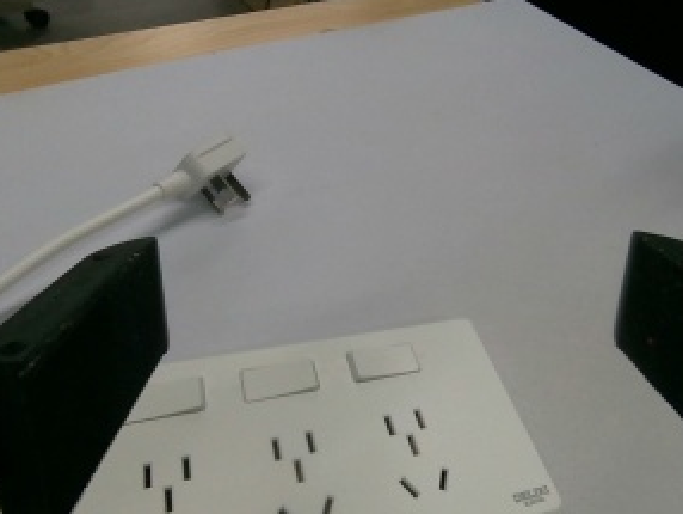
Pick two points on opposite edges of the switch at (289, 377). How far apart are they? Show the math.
Physical span ≈ 2.8 cm
Edges: (245, 386), (315, 373)
Apparent span = sqrt((315 - 245)^2 + (386 - 373)^2) = 71 px
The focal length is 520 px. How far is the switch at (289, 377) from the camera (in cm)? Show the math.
Distance from the camera = focal length * physical span / apparent span = 520 * 2.8 / 71 = 20.5 cm
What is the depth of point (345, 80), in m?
0.42
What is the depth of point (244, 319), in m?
0.25
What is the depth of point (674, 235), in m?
0.34
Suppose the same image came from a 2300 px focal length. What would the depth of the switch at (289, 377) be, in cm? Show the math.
Distance from the camera = focal length * physical span / apparent span = 2300 * 2.8 / 71 = 90.7 cm
